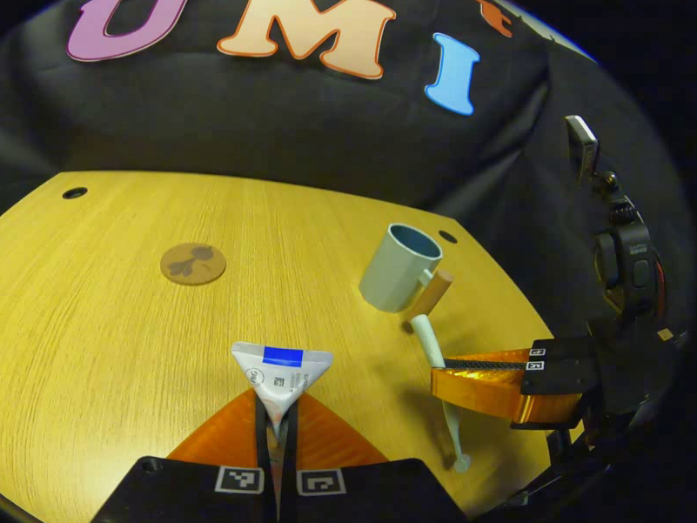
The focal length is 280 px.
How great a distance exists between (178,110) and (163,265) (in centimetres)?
38.6

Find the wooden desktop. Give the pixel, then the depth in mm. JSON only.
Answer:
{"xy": [73, 310], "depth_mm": 177}

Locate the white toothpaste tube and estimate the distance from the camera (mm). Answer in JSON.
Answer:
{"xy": [282, 378], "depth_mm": 119}

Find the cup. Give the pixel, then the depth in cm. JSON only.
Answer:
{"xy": [397, 266], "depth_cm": 33.0}

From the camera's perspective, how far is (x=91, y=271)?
0.743ft

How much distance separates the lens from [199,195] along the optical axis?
46.4 cm

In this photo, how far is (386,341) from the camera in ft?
1.051

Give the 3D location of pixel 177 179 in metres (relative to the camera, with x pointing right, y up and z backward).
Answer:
(-0.350, 0.208, -0.486)

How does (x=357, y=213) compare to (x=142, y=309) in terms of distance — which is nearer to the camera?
(x=142, y=309)

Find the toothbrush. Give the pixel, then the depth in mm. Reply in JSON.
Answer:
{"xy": [434, 353], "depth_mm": 176}

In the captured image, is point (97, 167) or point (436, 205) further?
point (436, 205)

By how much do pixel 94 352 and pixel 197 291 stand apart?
143 mm

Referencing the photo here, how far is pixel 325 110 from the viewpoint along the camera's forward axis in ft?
1.692

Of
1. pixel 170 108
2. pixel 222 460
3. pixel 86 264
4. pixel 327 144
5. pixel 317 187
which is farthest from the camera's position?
pixel 317 187

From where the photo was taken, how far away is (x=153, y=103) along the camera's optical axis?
36.3cm

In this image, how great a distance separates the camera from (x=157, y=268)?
0.280 meters

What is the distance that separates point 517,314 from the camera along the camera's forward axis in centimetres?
50.7

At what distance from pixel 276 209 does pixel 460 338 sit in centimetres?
41.0

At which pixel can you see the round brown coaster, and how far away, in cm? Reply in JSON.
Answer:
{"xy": [193, 264], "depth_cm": 30.7}

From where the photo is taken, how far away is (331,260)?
42.4cm

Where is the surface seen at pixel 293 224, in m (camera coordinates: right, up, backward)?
(-0.095, 0.076, -0.481)

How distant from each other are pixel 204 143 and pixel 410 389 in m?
0.609
